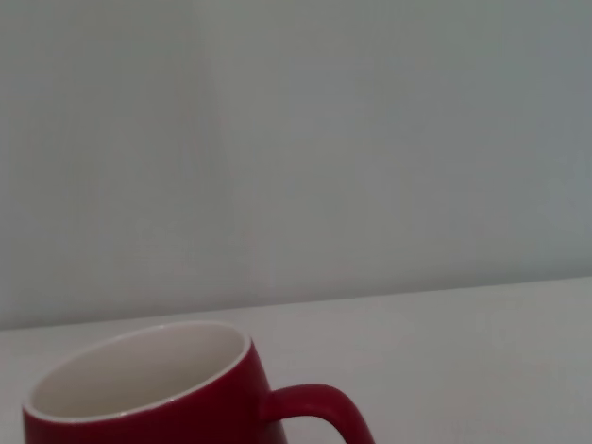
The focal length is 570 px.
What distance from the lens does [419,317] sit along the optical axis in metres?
0.477

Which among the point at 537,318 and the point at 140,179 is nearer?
the point at 537,318

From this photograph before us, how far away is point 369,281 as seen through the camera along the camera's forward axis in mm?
538

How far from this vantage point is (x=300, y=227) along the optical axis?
1.727ft

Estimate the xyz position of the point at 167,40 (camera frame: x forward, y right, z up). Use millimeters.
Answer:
(494, -110, 155)

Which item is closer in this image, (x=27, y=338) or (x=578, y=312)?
(x=578, y=312)

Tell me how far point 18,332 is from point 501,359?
0.461 m

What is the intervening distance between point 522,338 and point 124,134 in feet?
1.225

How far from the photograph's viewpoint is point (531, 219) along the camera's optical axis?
0.498 metres

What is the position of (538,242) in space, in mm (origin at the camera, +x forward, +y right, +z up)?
(505, 213, -18)

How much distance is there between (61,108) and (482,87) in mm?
366

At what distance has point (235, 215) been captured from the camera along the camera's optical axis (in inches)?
20.87

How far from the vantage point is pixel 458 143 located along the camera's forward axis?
48.7cm

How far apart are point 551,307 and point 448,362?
0.381 feet

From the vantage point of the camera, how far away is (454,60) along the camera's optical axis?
0.468 metres

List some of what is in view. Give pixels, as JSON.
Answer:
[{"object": "red cup", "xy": [153, 402]}]

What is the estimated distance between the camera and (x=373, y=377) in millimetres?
398
